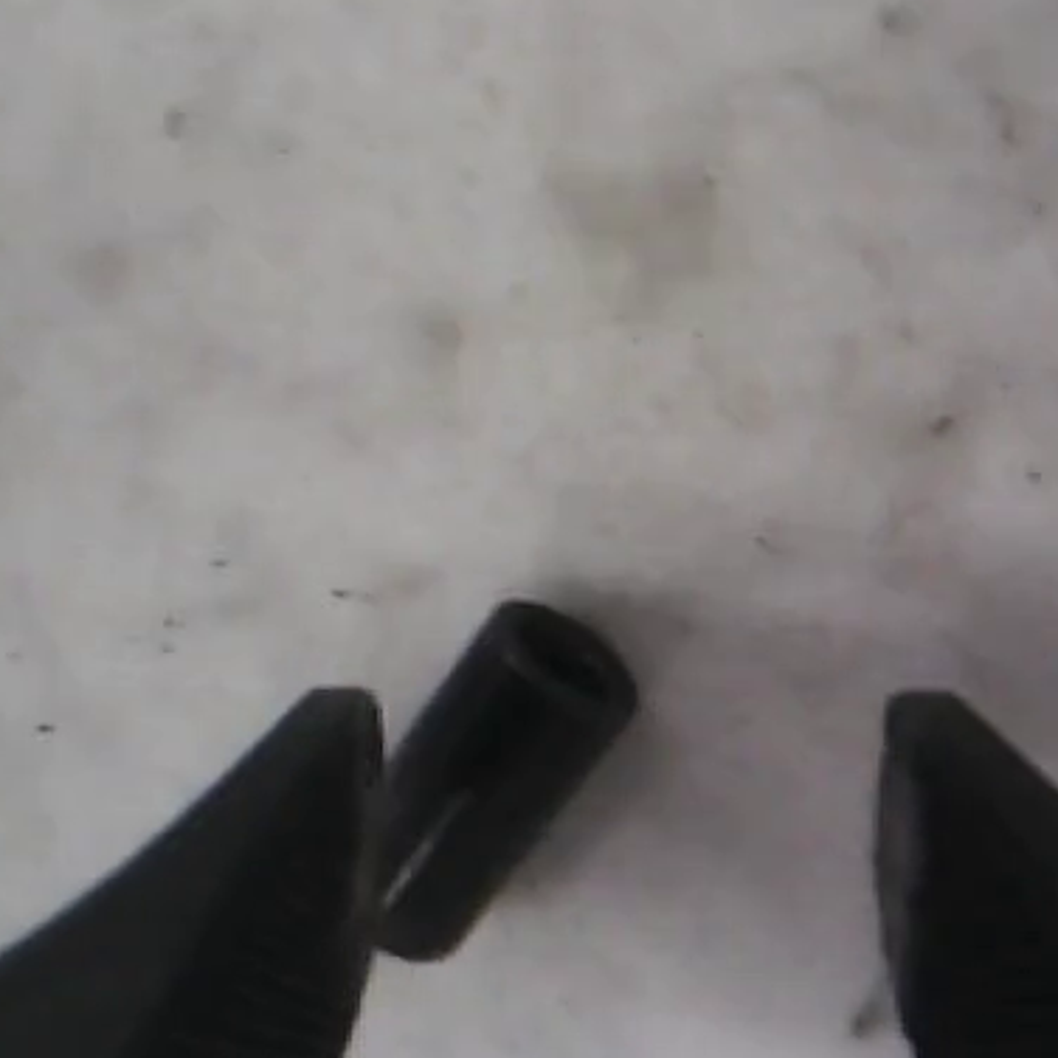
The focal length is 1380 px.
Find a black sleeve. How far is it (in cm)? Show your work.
Position in the image: (502, 769)
Endpoints: (408, 729), (547, 834)
Span in pixels = √((547 - 408)² + (834 - 729)²) = 174 px
True span ≈ 1.8 cm
Depth = focal length · true span / span in pixels = 1380 · 1.8 / 174 = 14.3 cm
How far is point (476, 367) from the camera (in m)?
0.15
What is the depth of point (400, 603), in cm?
15.2
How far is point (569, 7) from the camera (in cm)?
14.0
